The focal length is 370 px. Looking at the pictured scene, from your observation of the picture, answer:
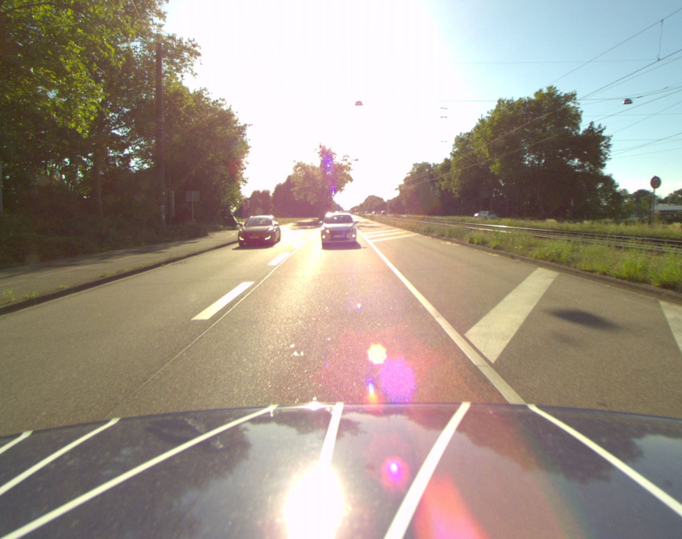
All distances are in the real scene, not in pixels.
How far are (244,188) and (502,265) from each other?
44.9 meters

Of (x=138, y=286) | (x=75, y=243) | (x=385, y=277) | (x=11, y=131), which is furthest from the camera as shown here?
(x=11, y=131)

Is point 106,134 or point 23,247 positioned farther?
point 106,134

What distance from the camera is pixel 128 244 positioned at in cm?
1726

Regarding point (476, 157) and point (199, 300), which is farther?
point (476, 157)

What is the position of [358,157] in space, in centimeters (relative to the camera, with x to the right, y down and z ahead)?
(232, -1513, 4873)

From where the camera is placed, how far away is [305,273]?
34.1 ft

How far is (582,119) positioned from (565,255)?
56380 millimetres

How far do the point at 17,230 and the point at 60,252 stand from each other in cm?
246

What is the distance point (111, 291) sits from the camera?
29.0 ft

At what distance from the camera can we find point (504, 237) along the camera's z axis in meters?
13.0

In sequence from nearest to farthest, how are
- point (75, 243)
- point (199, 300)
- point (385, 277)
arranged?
point (199, 300), point (385, 277), point (75, 243)

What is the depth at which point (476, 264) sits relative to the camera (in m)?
9.79

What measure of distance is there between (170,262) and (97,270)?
2.24 m

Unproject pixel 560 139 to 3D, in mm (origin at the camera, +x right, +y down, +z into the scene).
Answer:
(28009, -16476, 45733)

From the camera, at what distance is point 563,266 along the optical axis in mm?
8383

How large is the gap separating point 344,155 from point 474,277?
53.4m

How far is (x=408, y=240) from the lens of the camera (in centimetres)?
1744

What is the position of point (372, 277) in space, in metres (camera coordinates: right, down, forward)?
(0.75, 0.16, 8.85)

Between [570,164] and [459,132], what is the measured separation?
2956 centimetres

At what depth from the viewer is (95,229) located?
16.4 meters

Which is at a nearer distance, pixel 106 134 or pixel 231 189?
pixel 106 134

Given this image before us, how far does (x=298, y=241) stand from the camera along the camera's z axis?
21.6m
